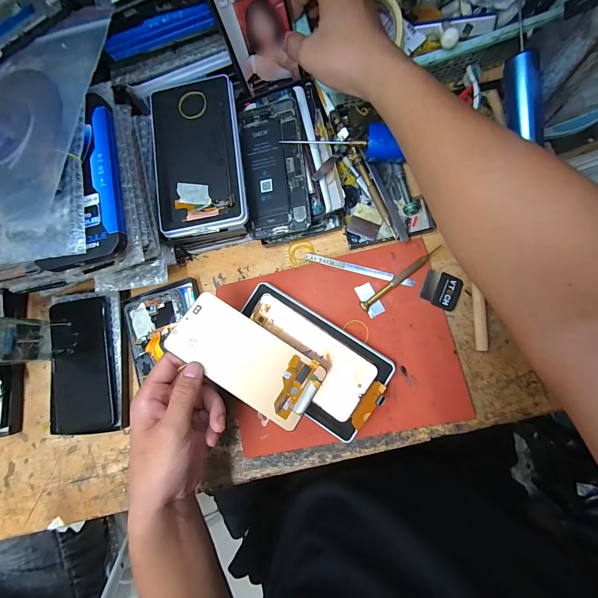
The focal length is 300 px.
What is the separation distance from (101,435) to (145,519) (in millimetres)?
179

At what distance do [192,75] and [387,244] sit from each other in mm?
303

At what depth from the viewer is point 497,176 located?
197 mm

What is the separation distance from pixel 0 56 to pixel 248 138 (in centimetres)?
24.4

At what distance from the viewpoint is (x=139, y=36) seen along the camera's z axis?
313mm

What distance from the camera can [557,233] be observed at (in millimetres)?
181

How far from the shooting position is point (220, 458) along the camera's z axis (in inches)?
13.86

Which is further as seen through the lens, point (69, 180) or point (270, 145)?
point (270, 145)

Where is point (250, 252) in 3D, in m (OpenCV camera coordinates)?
(-0.061, -0.059, 0.384)

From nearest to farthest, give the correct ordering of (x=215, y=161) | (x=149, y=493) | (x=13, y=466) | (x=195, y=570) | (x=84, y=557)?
(x=149, y=493) < (x=195, y=570) < (x=215, y=161) < (x=13, y=466) < (x=84, y=557)

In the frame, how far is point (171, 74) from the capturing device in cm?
35.2

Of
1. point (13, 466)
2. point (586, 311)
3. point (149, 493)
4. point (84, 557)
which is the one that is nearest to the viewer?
point (586, 311)

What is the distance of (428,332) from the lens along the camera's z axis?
335 mm

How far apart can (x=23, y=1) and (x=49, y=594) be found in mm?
800

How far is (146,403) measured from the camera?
26.8 cm

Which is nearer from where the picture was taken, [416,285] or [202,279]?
[416,285]

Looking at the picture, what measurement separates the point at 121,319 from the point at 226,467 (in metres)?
0.223

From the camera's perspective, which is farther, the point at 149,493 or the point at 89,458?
the point at 89,458

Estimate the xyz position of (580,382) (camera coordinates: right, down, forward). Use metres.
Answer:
(0.163, 0.048, 0.174)

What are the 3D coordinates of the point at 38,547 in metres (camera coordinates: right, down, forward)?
(-0.409, 0.390, 0.473)

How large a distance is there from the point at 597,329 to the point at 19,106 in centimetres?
46.7

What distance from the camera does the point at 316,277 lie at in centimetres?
36.2

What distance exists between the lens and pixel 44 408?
391 millimetres
